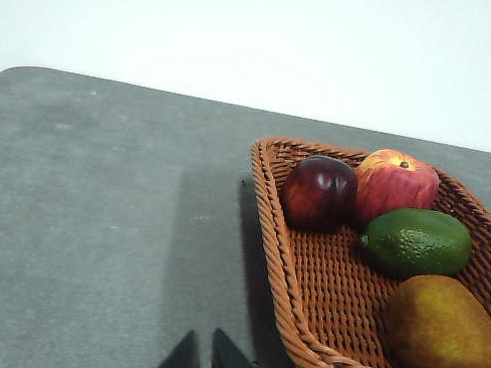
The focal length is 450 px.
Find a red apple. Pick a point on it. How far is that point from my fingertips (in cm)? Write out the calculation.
Where the fingertips would meet: pixel (209, 343), depth ≈ 12.3 cm
Red apple: pixel (394, 180), depth ≈ 37.1 cm
Forward = object depth − fingertip depth = 37.1 − 12.3 = 24.8 cm
Right of the fingertips ≈ 15.1 cm
Down from the fingertips ≈ -7.3 cm
Total distance = √(forward² + right² + down²) = √(24.8² + 15.1² + (-7.3)²) = 29.9 cm
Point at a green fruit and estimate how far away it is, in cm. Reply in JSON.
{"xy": [410, 242], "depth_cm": 33.3}
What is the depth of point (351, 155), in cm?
43.2
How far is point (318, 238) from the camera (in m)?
0.39
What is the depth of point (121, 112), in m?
0.58
